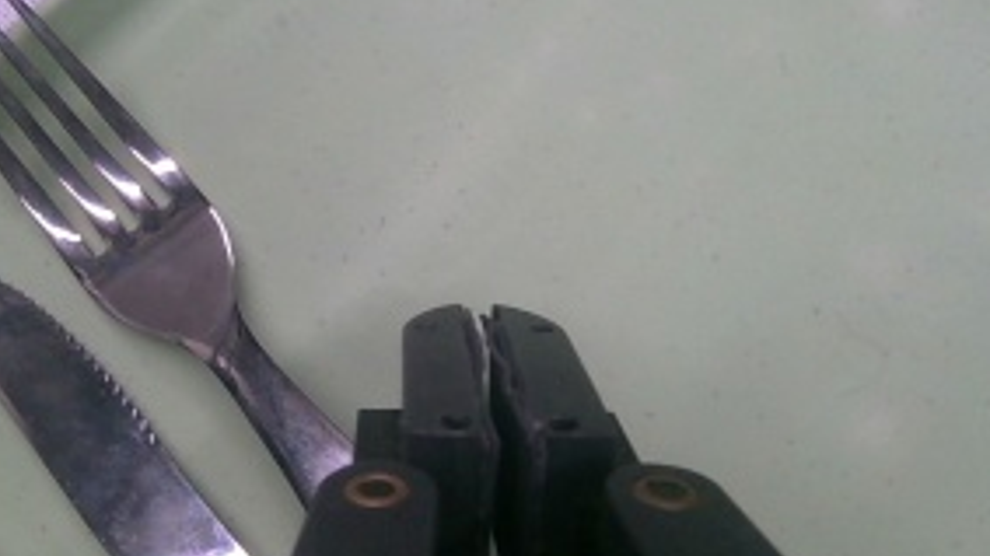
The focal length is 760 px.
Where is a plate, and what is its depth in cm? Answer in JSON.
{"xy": [739, 141], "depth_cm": 12.9}
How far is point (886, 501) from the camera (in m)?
0.111
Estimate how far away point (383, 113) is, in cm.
13.2
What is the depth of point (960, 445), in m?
0.113
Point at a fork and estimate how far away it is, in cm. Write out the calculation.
Location: (155, 267)
Edge pixels: (89, 293), (204, 196)
Size in the image = sqrt((204 - 89)^2 + (293 - 196)^2) = 150 px
Actual size ≈ 2.5 cm
Distance from the camera = focal length * actual size / size in the image = 760 * 2.5 / 150 = 12.7 cm
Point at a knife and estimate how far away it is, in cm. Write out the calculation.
Location: (166, 536)
Edge pixels: (40, 450), (121, 390)
Size in the image = sqrt((121 - 40)^2 + (450 - 390)^2) = 101 px
Actual size ≈ 1.5 cm
Distance from the camera = focal length * actual size / size in the image = 760 * 1.5 / 101 = 11.3 cm
